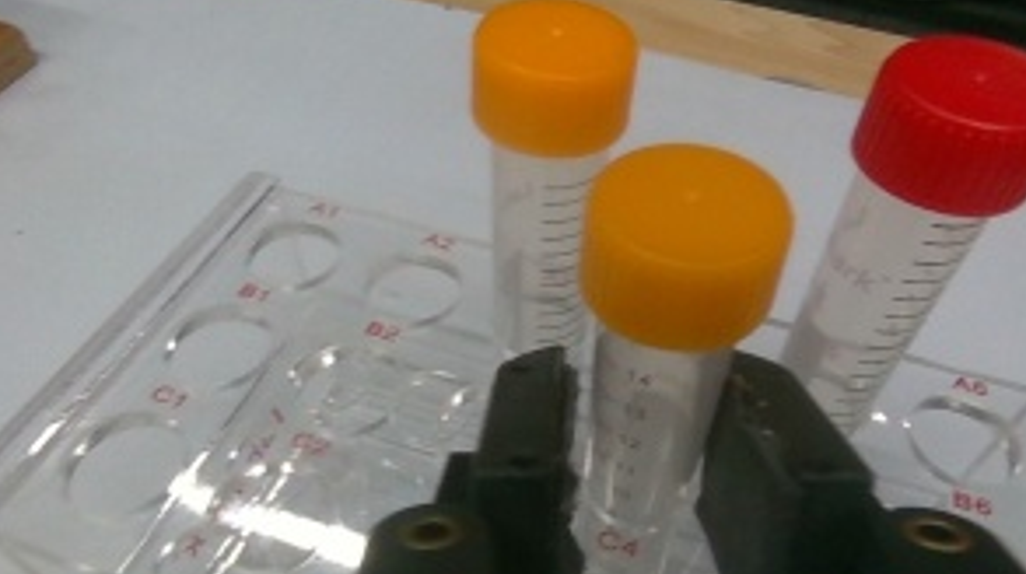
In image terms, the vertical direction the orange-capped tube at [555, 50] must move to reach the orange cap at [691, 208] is down.
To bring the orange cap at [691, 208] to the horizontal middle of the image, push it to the left.
